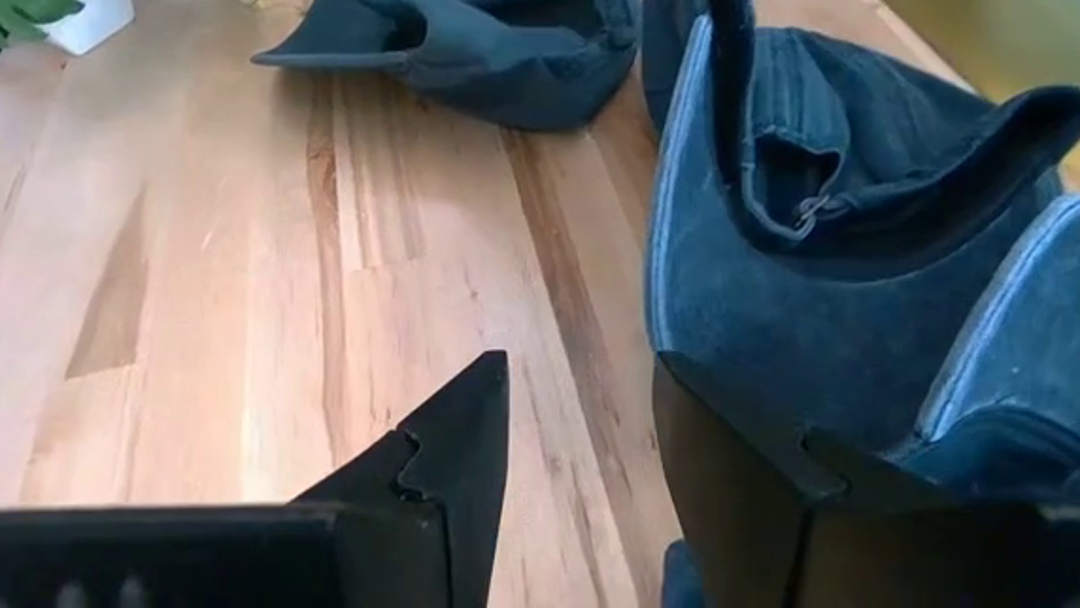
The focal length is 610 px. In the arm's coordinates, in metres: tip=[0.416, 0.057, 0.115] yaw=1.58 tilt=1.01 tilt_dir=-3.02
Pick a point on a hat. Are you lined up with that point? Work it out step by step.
Hat: pixel (861, 252)
Going straight down, the gripper lands at: (624, 539)
Error right in the image ≈ 0.103 m
Error up in the image ≈ 0.101 m
Image right, in the arm's axes = (cos(yaw), sin(yaw)) = (cos(1.58), sin(1.58)) = (-0.009, 1.000)
Image up, in the arm's axes = (-sin(yaw), cos(yaw)) = (-1.000, -0.009)
Move = error right * image right + error up * image up = 0.103 * (-0.009, 1.000) + 0.101 * (-1.000, -0.009) = (-0.102, 0.102) m
Target = tip + move = (0.416, 0.057) + (-0.102, 0.102) = (0.314, 0.159) m
Distance to move = sqrt((-0.102)^2 + 0.102^2) = 0.144 m
Lined up (within 0.02 m)? 0.144 >= 0.02, so no
